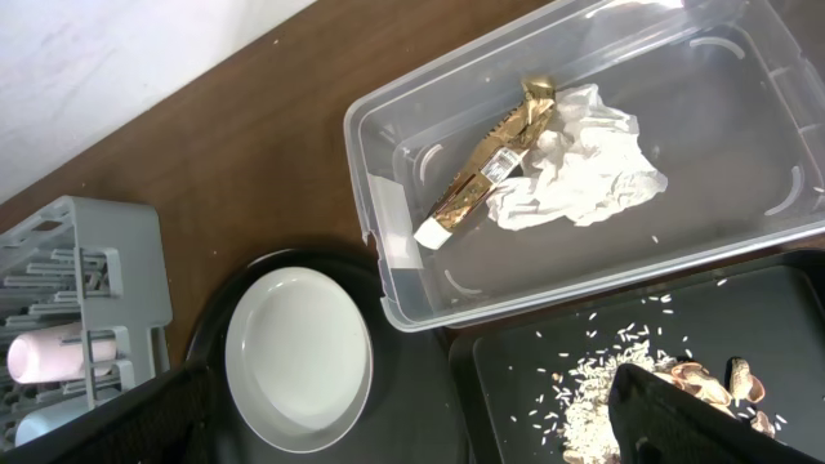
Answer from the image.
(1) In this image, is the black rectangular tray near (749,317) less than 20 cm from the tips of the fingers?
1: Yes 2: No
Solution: 2
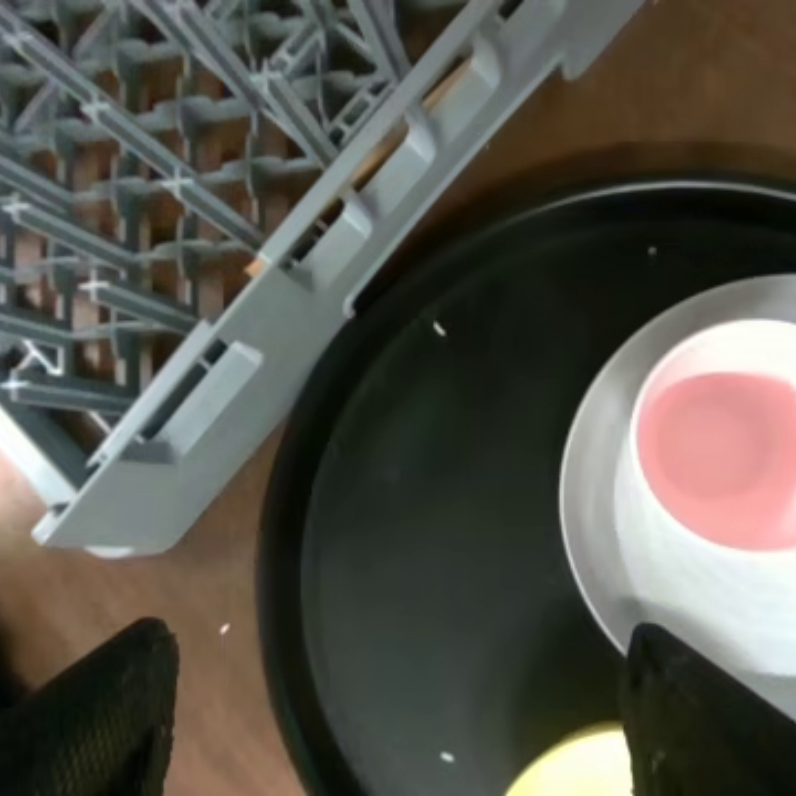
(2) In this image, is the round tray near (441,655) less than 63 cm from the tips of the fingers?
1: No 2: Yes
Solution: 2
